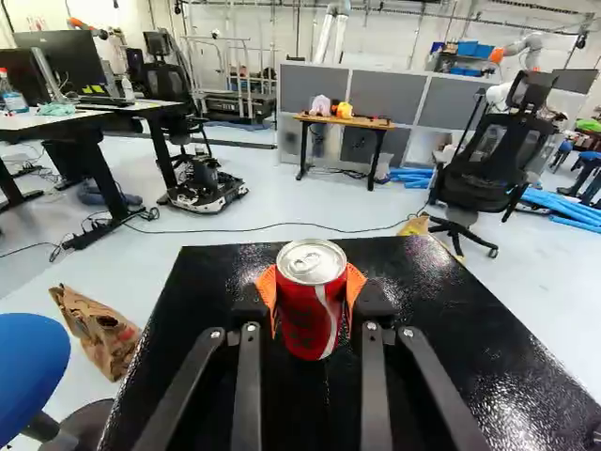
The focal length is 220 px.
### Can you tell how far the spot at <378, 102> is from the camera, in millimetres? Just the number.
2574

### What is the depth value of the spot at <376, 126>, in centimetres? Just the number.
225.2

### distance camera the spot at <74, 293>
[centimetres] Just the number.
87.5

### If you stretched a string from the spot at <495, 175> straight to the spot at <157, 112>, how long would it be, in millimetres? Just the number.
2275

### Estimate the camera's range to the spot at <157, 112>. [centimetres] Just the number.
151.1

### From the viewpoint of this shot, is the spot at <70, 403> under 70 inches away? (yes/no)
Yes

